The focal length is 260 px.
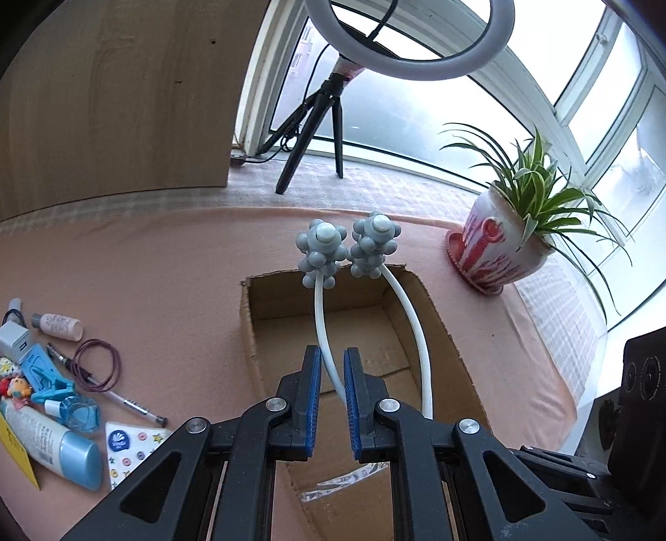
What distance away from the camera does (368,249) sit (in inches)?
4.71

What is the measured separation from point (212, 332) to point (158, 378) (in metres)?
0.066

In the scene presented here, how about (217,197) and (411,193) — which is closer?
(217,197)

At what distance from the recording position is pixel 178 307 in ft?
0.701

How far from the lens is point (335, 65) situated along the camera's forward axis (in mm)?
281

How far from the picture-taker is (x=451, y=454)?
5.7cm

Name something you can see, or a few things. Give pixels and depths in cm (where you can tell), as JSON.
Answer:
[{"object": "white tube", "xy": [50, 441]}, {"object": "ring-light tripod", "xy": [318, 116]}, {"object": "open cardboard box", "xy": [288, 335], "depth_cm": 23.2}, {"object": "potted plant", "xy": [500, 250], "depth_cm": 32.8}]

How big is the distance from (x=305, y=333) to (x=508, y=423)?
0.306m

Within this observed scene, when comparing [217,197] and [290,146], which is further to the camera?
[290,146]

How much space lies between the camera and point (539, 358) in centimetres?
36.0

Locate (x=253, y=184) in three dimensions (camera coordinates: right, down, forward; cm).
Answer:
(-12.0, -13.2, 36.9)

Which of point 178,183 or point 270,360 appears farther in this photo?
point 178,183

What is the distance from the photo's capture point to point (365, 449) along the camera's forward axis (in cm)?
5.8

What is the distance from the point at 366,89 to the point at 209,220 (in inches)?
16.07

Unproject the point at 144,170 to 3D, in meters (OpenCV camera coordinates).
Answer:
(-0.254, -0.139, 0.267)

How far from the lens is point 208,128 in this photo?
27.5 cm

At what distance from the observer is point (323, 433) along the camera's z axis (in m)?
0.186

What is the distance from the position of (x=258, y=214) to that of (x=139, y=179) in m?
0.186
